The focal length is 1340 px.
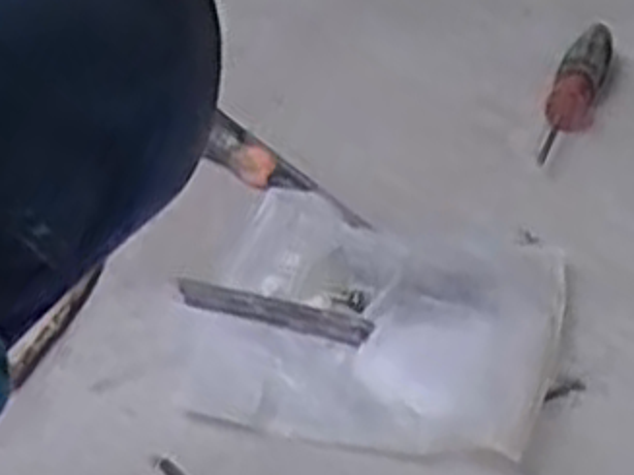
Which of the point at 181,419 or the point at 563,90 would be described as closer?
the point at 181,419

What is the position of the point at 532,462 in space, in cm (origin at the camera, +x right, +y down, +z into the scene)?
(11.1, 11.6, 68.8)

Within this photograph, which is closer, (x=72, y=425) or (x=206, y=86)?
(x=206, y=86)

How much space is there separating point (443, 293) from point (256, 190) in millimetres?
148

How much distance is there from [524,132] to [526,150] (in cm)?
1.8

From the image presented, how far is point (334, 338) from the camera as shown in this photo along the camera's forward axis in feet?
2.455

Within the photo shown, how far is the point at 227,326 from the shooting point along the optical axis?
765 millimetres

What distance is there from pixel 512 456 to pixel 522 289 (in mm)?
108

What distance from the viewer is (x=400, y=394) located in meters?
0.716

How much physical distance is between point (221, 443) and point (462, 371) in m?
0.135

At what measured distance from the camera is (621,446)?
0.698m

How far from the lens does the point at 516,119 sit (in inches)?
35.51

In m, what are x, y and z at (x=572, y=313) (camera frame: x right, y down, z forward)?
(0.145, 0.043, 0.755)

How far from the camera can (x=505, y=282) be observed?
2.486 ft

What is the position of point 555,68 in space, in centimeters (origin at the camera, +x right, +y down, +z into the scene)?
(16.6, -11.7, 92.3)

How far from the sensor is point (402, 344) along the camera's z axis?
74.4 cm

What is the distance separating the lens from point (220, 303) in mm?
778

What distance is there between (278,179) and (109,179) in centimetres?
49.2

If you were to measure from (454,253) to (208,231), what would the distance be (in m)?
0.161

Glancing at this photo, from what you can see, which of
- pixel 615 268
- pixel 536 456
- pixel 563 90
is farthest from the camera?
pixel 563 90

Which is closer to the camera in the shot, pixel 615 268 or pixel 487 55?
pixel 615 268

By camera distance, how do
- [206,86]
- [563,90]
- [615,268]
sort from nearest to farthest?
[206,86] → [615,268] → [563,90]

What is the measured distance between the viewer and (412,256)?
76.2 centimetres
